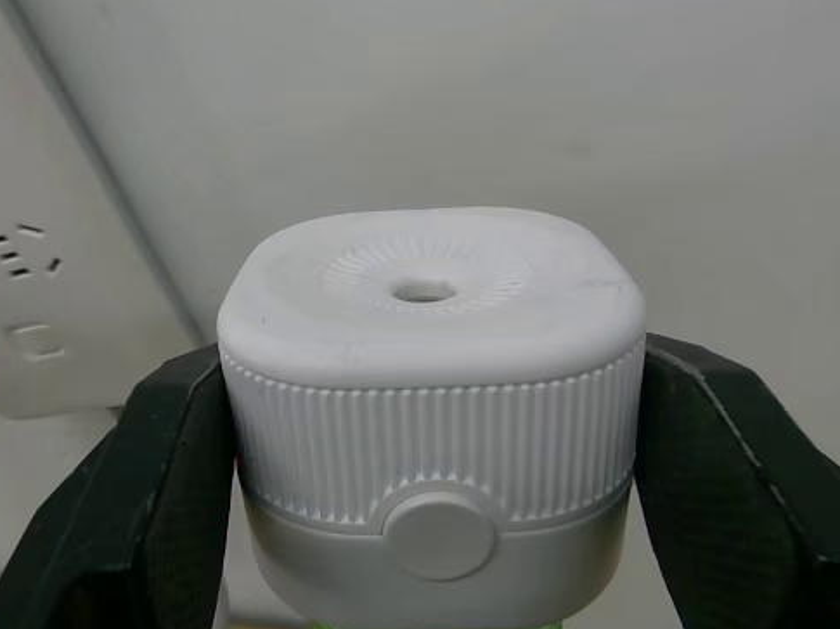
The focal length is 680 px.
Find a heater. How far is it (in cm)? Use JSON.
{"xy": [433, 416], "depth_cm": 7.4}
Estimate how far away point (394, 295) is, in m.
0.10
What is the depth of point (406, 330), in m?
0.08
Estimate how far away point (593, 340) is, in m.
0.07
